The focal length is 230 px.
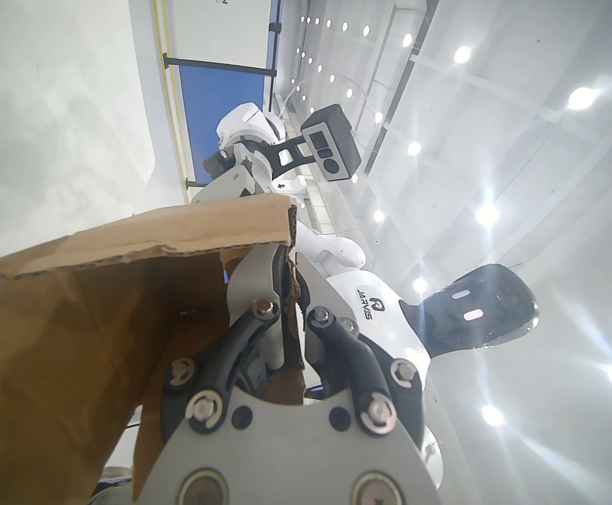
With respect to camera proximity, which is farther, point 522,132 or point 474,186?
point 474,186

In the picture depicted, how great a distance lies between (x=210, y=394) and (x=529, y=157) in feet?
15.069

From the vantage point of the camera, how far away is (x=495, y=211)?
3.396m

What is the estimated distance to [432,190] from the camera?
13.978 feet

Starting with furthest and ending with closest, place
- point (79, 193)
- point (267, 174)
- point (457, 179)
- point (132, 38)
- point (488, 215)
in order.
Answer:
1. point (457, 179)
2. point (488, 215)
3. point (132, 38)
4. point (79, 193)
5. point (267, 174)

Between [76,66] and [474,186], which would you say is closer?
[76,66]

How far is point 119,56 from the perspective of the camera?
39.8 cm

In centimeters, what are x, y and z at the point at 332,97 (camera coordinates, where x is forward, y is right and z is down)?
(635.9, 112.3, -451.8)

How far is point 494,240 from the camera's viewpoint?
342.7cm

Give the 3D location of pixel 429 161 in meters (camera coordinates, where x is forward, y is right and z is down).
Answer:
(4.239, 2.605, -1.807)

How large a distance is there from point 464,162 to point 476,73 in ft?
4.437

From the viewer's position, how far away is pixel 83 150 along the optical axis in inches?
12.79

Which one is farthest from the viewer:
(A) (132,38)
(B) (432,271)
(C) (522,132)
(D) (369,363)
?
(B) (432,271)

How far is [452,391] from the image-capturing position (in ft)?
12.072

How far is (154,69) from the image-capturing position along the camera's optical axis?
2.004 metres

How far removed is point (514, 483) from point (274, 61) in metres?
6.350

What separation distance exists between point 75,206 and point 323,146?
14.15 inches

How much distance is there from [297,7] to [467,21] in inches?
167.65

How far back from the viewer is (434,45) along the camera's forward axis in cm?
376.3

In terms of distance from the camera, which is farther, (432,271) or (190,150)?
(432,271)

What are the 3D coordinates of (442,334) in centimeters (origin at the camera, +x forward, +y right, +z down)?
(51.7, 34.8, 18.0)

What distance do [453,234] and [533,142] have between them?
168.8cm

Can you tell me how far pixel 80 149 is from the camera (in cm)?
31.7
